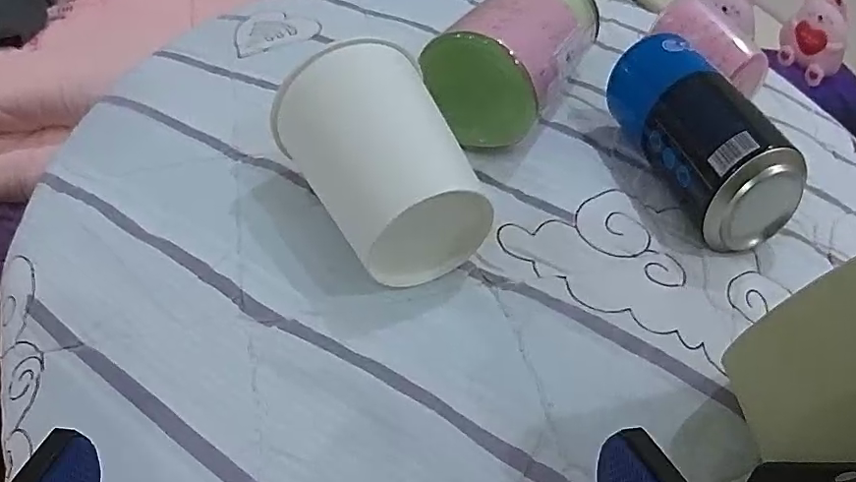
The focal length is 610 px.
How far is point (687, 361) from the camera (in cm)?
20.6
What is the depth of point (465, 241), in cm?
22.9
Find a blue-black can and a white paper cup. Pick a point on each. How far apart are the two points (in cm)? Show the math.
Blue-black can: pixel (731, 169), depth: about 22.0 cm
White paper cup: pixel (355, 116), depth: about 22.6 cm
Gap across the image: about 16.3 cm
Depth gap = 22.6 - 22.0 = 0.6 cm
Distance = sqrt(gap across the image^2 + depth gap^2) = sqrt(16.3^2 + 0.6^2) = 16.3 cm
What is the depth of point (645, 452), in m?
0.095
